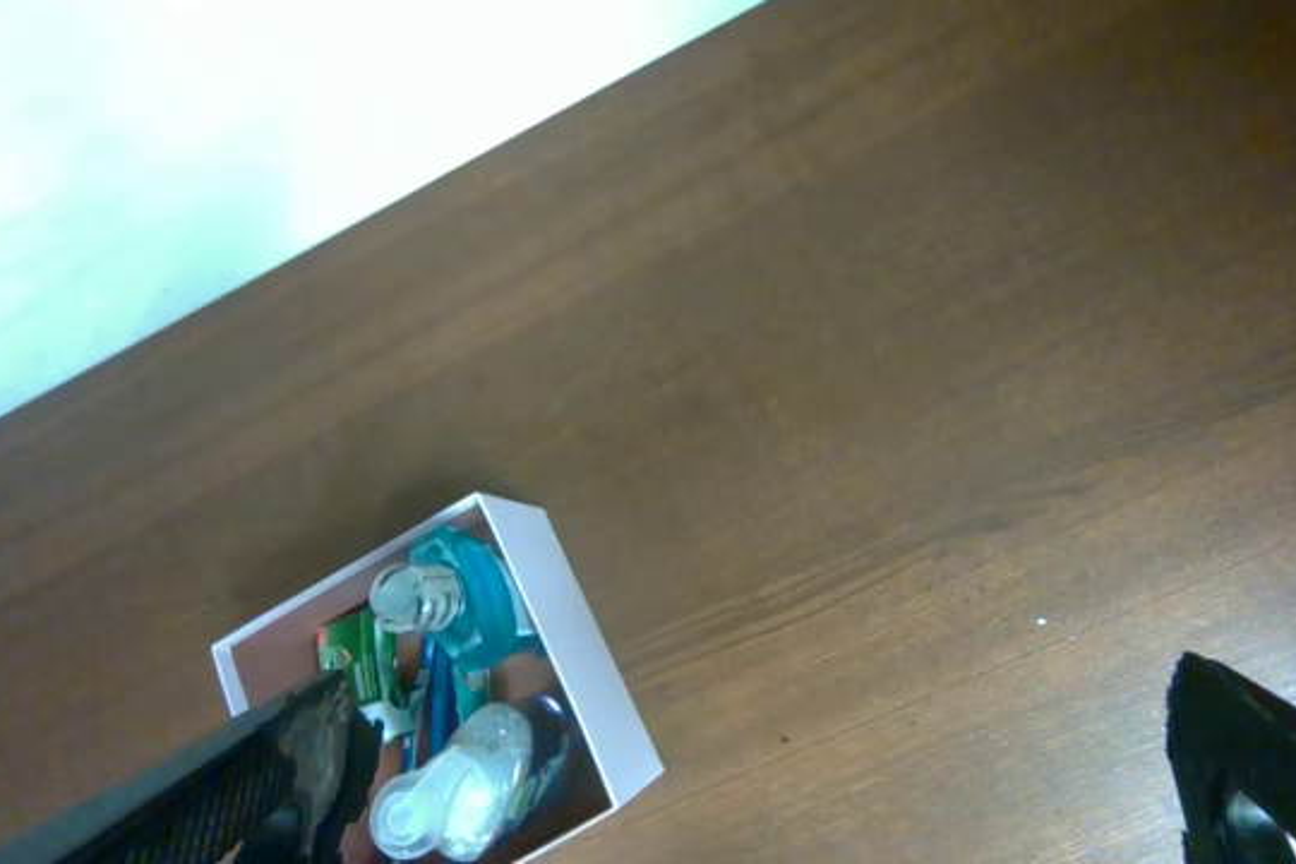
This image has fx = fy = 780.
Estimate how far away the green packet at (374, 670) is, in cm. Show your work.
Actual span ≈ 8.6 cm
Opposite edges: (330, 621), (417, 717)
Span in the image = √((417 - 330)² + (717 - 621)²) = 130 px
Distance from the camera = focal length · actual span / span in the image = 780 · 8.6 / 130 = 51.6 cm
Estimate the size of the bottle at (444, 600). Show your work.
Actual span ≈ 7.5 cm
Opposite edges: (416, 542), (480, 671)
Span in the image = √((480 - 416)² + (671 - 542)²) = 144 px
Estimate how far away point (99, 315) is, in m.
0.60
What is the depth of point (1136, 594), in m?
0.46
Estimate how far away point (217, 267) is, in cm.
60.7
